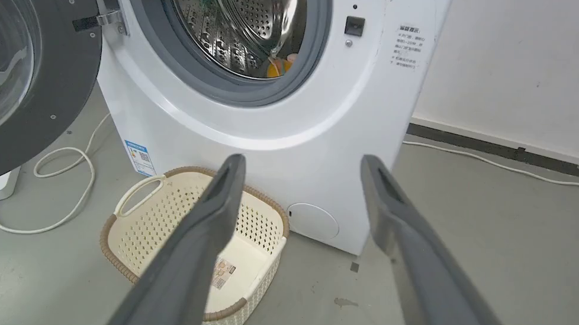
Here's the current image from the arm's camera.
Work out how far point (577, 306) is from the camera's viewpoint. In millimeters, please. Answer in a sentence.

In camera coordinates, point (577, 306) has a depth of 565 mm.

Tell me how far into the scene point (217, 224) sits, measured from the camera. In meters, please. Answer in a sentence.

Point (217, 224) is at a depth of 0.085 m.

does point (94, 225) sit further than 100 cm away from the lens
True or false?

False.

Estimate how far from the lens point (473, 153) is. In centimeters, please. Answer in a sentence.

The distance between the lens and point (473, 153) is 89.9 cm.

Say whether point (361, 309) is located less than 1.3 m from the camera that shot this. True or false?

True.

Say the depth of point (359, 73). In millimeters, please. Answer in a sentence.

The camera sees point (359, 73) at a depth of 383 mm.

